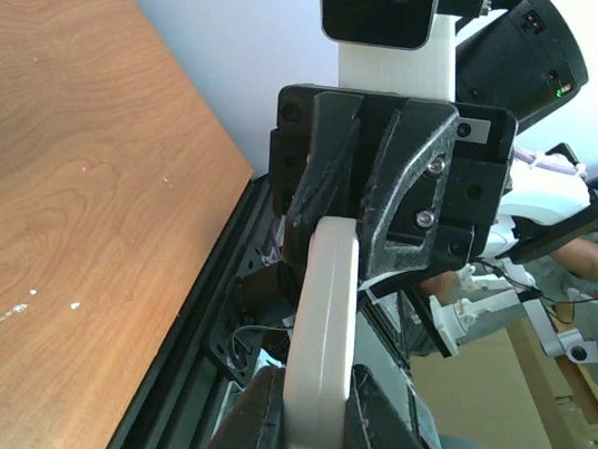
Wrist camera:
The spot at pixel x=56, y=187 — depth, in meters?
~0.356 m.
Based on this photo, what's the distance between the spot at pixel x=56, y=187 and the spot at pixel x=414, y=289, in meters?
~1.155 m.
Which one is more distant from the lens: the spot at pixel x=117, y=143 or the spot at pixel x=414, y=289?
The spot at pixel x=414, y=289.
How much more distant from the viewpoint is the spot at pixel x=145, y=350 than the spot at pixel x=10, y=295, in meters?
~0.077 m.
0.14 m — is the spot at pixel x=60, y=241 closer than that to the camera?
No.
